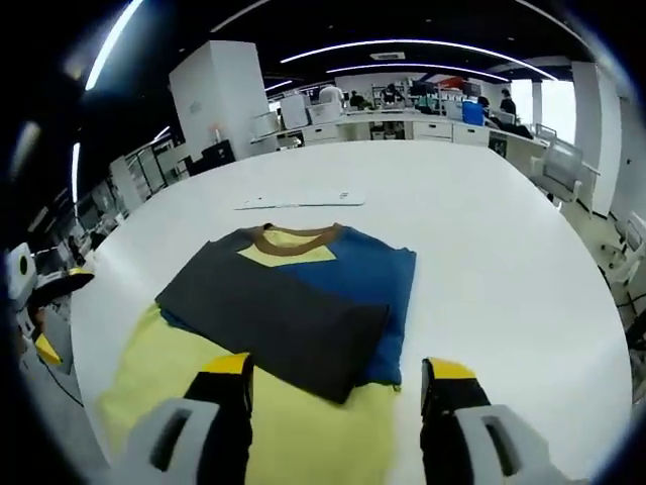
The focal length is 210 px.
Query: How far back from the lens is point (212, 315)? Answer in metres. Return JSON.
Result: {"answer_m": 0.21}
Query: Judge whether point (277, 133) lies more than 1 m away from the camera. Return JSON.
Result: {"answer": true}
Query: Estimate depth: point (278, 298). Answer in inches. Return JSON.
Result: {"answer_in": 9}
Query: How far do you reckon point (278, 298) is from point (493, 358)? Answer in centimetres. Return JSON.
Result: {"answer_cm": 22}
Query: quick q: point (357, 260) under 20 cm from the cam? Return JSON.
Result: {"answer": false}
